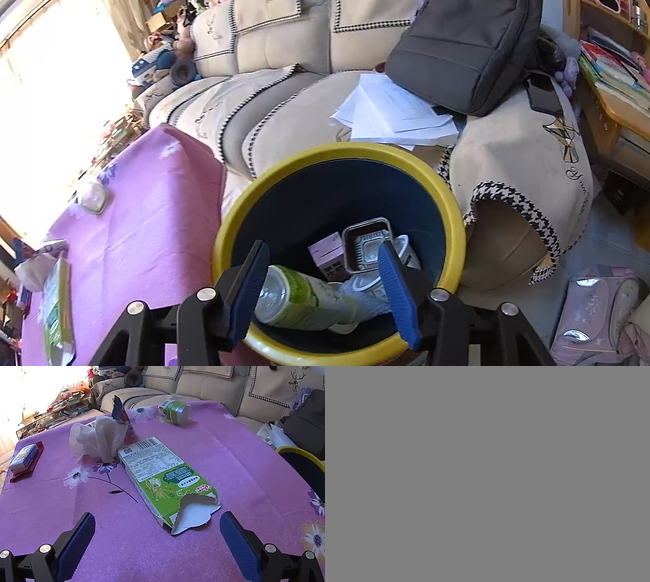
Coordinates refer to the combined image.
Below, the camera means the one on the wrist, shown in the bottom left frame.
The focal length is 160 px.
the green cup at <174, 410> grasp width (inches): 3.0
camera-nearest of the purple tablecloth at <130, 574> and the torn green carton at <165, 479>: purple tablecloth
which farther the crumpled white tissue at <99, 439> or the green cup at <174, 410>: green cup
